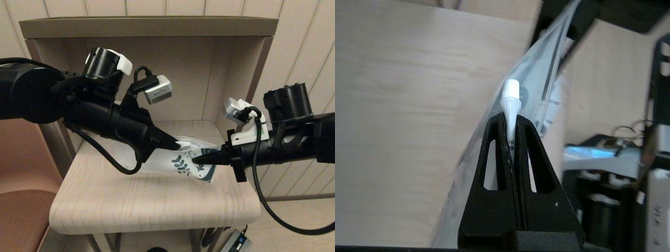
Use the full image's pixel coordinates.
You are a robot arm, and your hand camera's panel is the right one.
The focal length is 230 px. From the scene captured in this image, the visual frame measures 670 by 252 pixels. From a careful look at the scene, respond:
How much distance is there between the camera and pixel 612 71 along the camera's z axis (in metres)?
1.181

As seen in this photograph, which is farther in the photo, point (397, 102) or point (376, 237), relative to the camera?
point (397, 102)

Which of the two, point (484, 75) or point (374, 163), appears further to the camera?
point (484, 75)

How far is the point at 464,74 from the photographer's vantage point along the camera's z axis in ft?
0.889

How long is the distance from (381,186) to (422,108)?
93 mm

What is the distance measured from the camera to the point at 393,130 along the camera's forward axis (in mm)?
242

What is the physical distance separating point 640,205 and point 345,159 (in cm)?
47.9

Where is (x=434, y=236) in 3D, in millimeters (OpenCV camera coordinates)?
(-67, 106, 214)

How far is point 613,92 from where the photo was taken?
114.9cm

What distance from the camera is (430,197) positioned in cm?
22.4

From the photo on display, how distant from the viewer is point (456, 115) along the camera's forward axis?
0.254 m

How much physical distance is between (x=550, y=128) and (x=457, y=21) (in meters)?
0.183

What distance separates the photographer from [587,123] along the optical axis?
3.561ft

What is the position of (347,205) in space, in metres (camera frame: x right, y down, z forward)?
(-0.154, 0.079, 0.214)

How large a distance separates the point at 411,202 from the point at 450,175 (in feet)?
0.150

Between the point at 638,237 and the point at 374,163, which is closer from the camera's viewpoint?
the point at 374,163

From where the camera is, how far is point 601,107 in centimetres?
111.8
